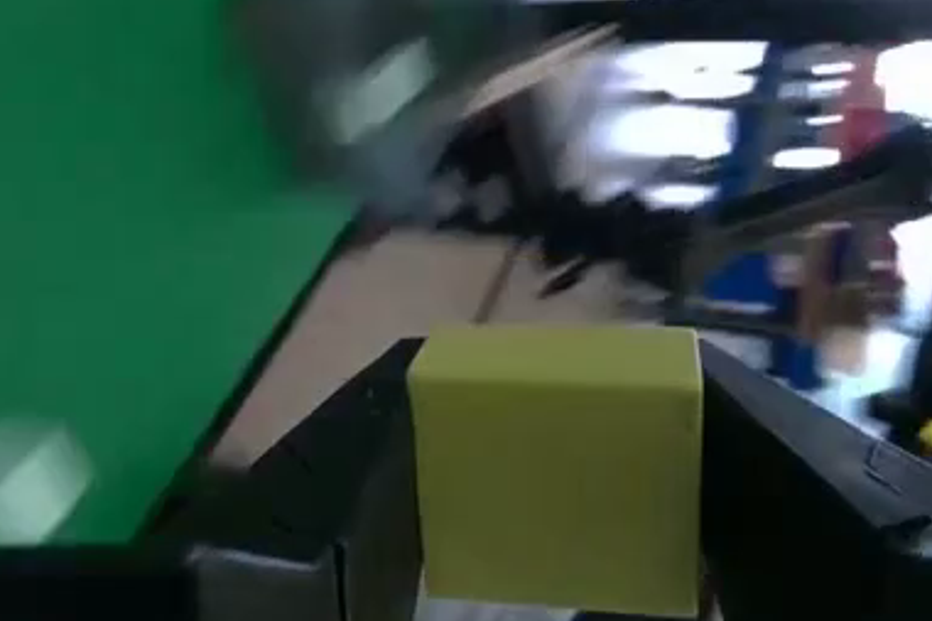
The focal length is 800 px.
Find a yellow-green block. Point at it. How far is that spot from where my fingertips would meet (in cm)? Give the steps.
Where the fingertips would meet: pixel (548, 378), depth ~ 11.0 cm
Yellow-green block: pixel (557, 406), depth ~ 8.7 cm
Ahead = object depth - fingertip depth = 8.7 - 11.0 = -2.3 cm
Right of the fingertips ~ -0.1 cm
Down from the fingertips ~ -0.1 cm
Total distance = sqrt(ahead**2 + right**2 + down**2) = sqrt((-2.3)**2 + (-0.1)**2 + (-0.1)**2) = 2.3 cm
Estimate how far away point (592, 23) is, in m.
0.583
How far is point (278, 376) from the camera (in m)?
0.440
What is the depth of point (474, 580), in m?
0.094
